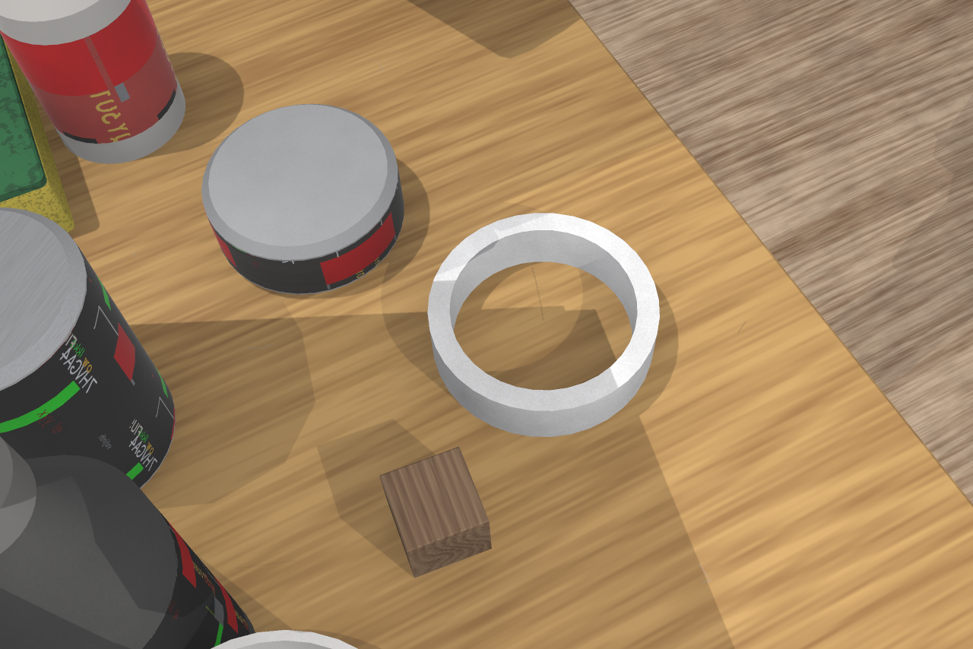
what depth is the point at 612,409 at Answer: Looking through the camera, the point at 612,409 is about 16.7 inches away.
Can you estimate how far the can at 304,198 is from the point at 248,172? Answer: Taking depth into account, the point at 248,172 and the can at 304,198 are 1.2 inches apart.
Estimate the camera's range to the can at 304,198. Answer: The can at 304,198 is at a depth of 17.7 inches.
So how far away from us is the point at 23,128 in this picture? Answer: The point at 23,128 has a depth from the camera of 18.4 inches.
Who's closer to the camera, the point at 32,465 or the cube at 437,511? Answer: Of the point at 32,465 and the cube at 437,511, the lower depth value goes to the point at 32,465.
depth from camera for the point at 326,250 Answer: The point at 326,250 is at a depth of 17.3 inches.
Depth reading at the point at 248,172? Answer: Looking through the camera, the point at 248,172 is about 18.0 inches away.
